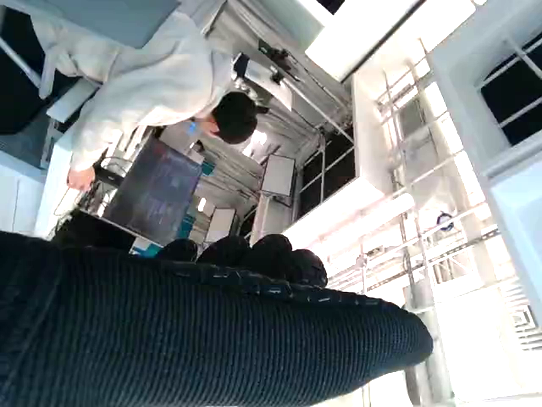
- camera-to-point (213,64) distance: 98.8 centimetres
